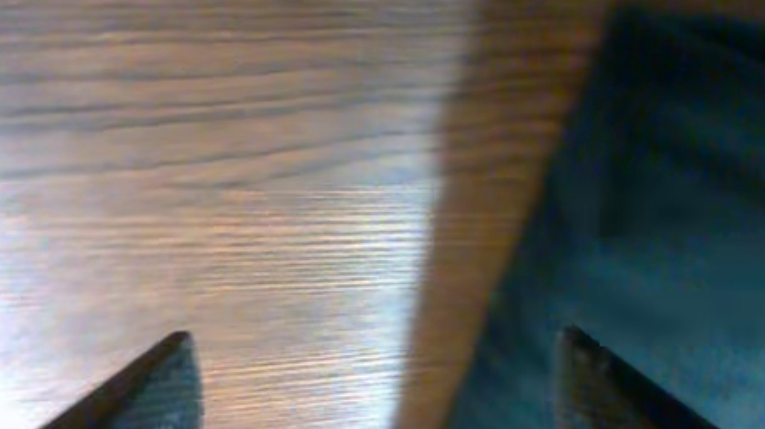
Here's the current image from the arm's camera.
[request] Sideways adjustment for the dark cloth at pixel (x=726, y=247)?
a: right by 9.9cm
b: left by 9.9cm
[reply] a
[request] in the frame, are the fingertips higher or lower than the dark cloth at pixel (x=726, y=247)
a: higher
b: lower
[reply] b
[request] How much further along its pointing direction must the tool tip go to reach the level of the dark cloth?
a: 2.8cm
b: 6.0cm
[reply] b
